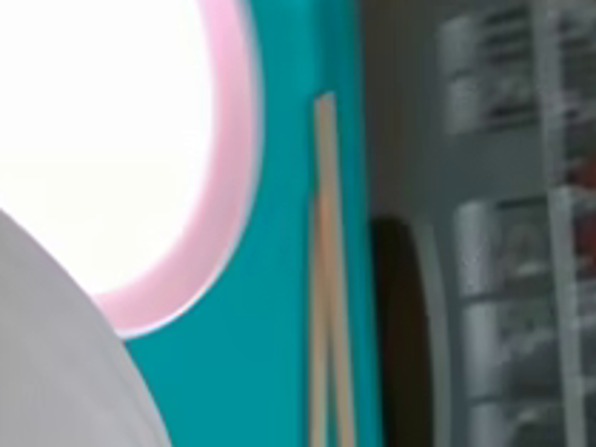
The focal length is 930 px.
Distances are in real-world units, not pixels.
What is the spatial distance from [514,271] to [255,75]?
0.172m

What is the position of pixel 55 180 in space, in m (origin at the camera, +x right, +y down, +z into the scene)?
(-0.080, -0.014, 0.298)

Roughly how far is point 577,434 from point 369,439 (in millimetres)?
104

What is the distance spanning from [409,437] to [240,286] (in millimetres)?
172

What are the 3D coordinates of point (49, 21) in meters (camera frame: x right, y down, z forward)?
(-0.083, -0.067, 0.304)

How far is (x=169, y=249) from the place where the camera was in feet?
1.122

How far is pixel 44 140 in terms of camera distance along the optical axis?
29.6cm

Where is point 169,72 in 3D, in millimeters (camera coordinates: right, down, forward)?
(-50, -57, 355)

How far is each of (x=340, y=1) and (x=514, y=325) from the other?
0.187 metres

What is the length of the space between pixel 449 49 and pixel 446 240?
99 mm

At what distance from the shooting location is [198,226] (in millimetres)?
354

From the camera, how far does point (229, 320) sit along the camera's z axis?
1.256ft

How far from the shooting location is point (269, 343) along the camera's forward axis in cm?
40.7

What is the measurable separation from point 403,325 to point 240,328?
15.0cm

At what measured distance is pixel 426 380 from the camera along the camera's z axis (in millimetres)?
507

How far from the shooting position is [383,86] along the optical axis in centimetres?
51.7

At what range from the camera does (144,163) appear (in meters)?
0.338

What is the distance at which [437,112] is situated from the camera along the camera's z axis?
0.504 m
